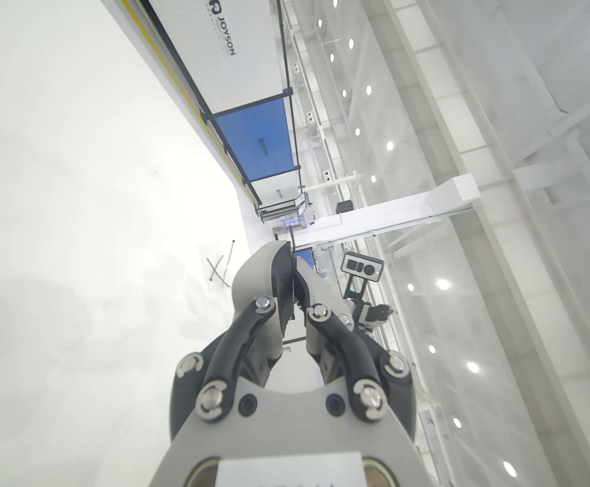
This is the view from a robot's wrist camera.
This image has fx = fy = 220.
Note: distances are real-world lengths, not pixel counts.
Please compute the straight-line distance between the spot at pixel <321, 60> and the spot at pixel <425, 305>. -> Roughly 613 cm
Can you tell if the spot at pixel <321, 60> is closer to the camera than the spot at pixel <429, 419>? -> No
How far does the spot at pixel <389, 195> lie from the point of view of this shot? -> Roughly 418 cm
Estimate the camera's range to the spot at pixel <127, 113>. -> Roughly 28 cm
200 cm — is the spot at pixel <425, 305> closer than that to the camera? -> No
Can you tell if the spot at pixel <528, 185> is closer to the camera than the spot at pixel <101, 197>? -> No
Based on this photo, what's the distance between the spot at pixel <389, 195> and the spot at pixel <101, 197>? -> Roughly 468 cm
